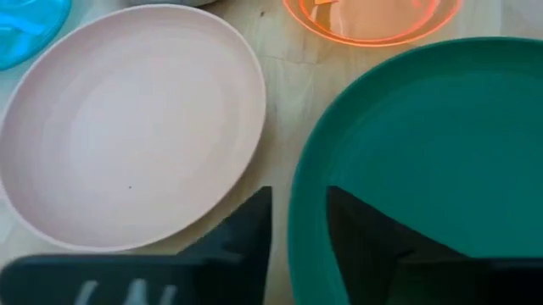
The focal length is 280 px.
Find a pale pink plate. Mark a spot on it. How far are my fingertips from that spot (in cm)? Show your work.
Where the fingertips would meet: pixel (299, 203), depth ≈ 11.0 cm
Pale pink plate: pixel (127, 127), depth ≈ 23.0 cm
Ahead = object depth - fingertip depth = 23.0 - 11.0 = 12.0 cm
Right of the fingertips ≈ -13.3 cm
Down from the fingertips ≈ -4.2 cm
Distance = sqrt(ahead^2 + right^2 + down^2) = sqrt(12.0^2 + (-13.3)^2 + (-4.2)^2) = 18.4 cm
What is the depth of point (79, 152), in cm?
22.5
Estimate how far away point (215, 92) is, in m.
0.234
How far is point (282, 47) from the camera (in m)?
0.246
